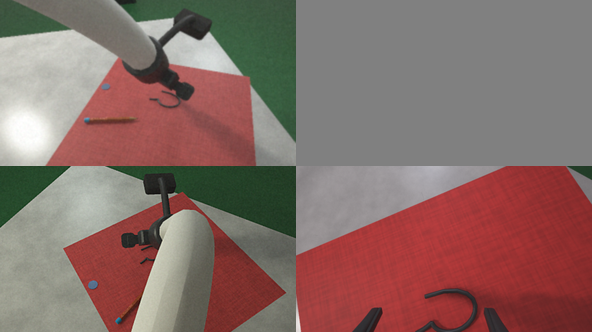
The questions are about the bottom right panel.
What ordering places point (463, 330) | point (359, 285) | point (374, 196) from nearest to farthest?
point (463, 330) < point (359, 285) < point (374, 196)

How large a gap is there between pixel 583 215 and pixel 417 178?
216 mm

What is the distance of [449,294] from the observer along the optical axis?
0.184m

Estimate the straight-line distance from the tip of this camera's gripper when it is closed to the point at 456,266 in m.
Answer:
0.064

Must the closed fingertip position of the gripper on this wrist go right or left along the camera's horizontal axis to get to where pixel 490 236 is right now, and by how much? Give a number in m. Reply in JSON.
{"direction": "right", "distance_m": 0.068}

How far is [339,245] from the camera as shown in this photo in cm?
21.9

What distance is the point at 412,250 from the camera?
202mm

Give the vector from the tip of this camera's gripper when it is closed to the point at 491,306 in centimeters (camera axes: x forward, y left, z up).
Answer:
(3.3, -6.5, -0.9)

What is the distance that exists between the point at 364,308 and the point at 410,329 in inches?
2.64

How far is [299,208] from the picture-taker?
242 millimetres

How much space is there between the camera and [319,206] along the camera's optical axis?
0.779 ft

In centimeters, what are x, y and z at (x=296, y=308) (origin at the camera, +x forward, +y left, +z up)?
(21.0, 20.3, -8.2)

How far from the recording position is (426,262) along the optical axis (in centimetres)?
19.5

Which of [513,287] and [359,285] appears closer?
[513,287]

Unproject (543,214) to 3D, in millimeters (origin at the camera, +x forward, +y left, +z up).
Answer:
(186, -122, 43)

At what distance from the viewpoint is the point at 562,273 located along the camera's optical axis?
0.561 feet

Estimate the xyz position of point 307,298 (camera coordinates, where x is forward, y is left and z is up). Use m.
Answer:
(0.210, 0.188, -0.069)

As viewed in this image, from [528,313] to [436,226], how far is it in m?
0.148

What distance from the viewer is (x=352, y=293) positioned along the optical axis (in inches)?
7.95

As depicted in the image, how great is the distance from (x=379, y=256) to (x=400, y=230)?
0.046 m

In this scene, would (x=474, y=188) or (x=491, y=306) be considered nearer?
(x=491, y=306)

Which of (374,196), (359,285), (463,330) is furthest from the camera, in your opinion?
(374,196)

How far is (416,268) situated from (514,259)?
0.120 metres

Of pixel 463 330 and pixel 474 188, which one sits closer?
pixel 463 330

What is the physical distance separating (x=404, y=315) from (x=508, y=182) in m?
0.216

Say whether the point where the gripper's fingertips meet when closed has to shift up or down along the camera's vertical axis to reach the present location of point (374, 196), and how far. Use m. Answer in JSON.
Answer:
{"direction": "up", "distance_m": 0.135}

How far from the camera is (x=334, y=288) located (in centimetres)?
20.7
